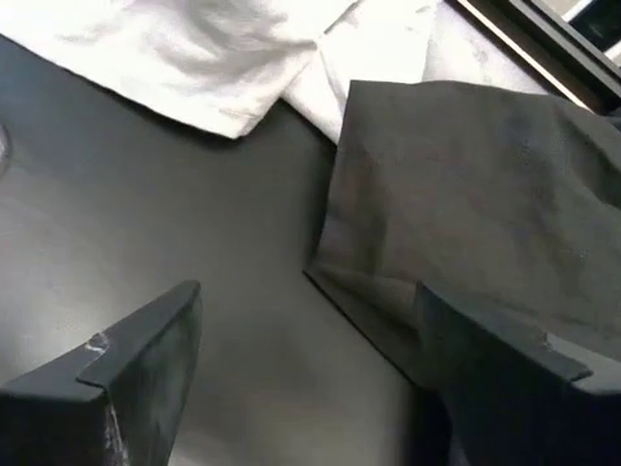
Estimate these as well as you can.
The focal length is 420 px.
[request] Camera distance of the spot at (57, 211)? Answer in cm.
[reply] 20.4 centimeters
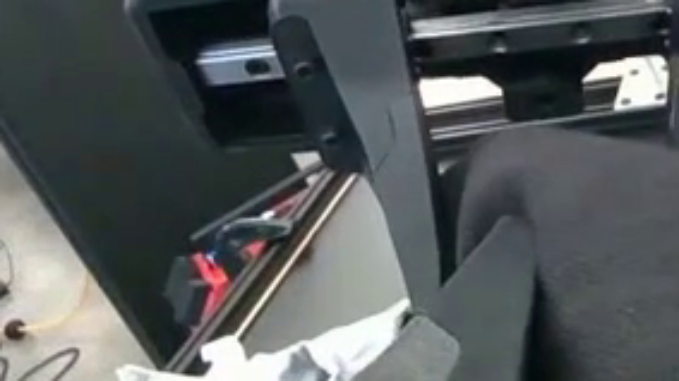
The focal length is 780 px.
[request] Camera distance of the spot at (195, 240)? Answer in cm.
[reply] 179.8 centimeters
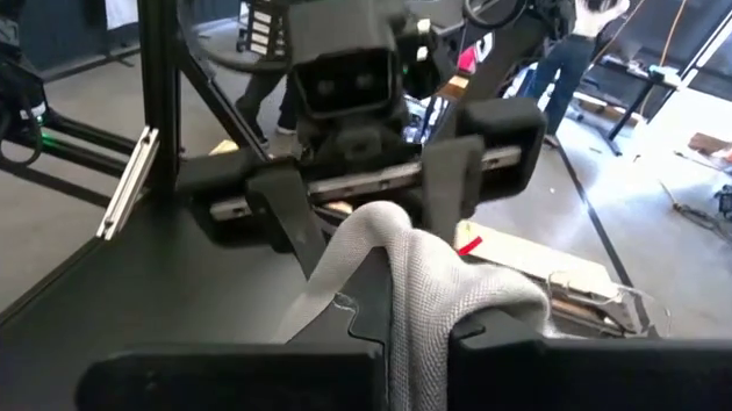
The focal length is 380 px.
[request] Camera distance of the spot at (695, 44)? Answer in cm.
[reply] 369.3 centimeters
